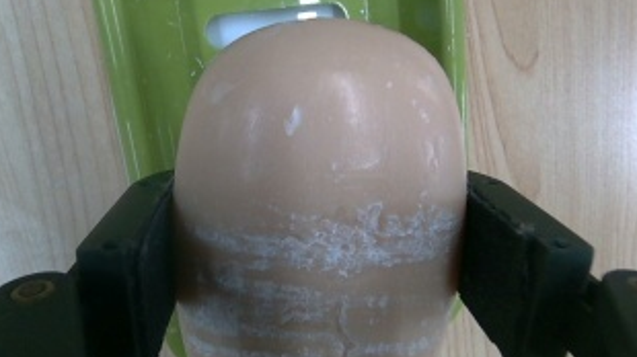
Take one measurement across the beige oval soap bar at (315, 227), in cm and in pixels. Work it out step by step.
Actual span ~ 4.7 cm
Endpoints: (175, 227), (461, 227)
Span in pixels = 461 - 175 = 286 px
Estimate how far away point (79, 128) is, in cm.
14.0
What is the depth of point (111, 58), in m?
0.112
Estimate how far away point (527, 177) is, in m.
0.167
